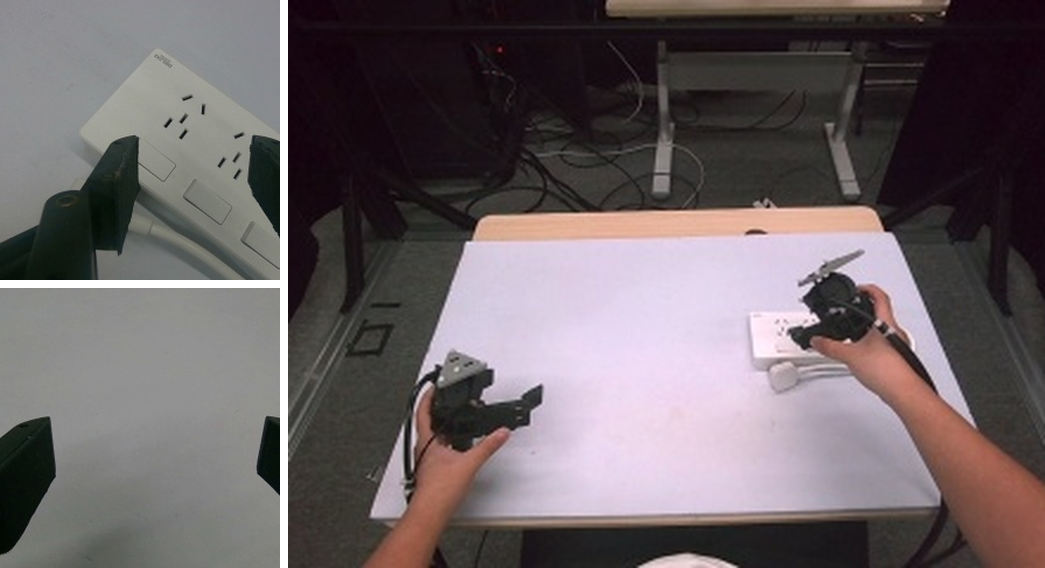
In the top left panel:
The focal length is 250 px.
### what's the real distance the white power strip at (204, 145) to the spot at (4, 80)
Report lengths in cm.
15.6

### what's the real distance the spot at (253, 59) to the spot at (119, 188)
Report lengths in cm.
19.0

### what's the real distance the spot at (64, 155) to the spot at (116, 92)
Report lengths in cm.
5.8

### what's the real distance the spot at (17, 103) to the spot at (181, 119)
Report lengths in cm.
12.2

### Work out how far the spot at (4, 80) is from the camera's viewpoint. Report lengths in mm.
202

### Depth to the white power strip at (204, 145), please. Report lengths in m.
0.163

